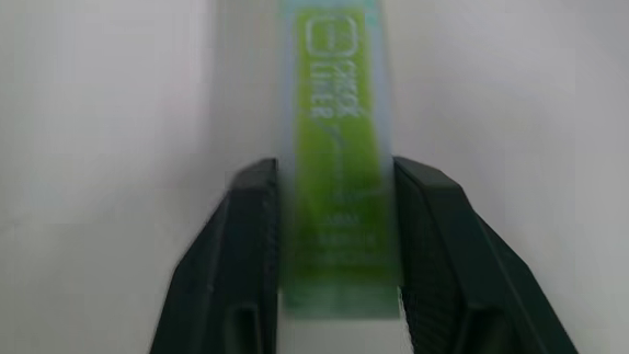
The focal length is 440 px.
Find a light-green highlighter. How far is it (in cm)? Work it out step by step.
Pixel: (338, 92)
Edge pixels: (282, 106), (388, 103)
Size in pixels = √((388 − 282)² + (106 − 103)²) = 106 px
True size ≈ 2.1 cm
Depth = focal length × true size ÷ size in pixels = 440 × 2.1 ÷ 106 = 8.7 cm
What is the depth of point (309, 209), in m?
0.082
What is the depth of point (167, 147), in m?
0.114
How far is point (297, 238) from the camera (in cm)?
8.1
